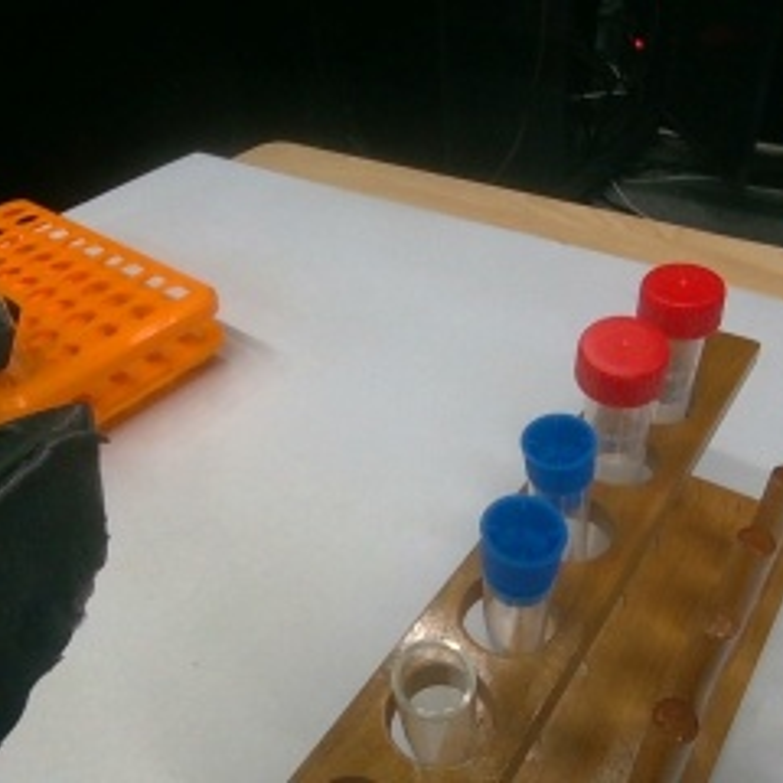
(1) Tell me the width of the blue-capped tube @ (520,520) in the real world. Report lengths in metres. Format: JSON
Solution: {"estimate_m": 0.013}
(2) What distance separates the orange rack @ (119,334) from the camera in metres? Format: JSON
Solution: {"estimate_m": 0.357}
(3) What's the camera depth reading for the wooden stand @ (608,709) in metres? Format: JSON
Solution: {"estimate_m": 0.213}
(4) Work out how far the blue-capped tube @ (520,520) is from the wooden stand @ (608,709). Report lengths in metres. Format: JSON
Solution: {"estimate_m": 0.113}
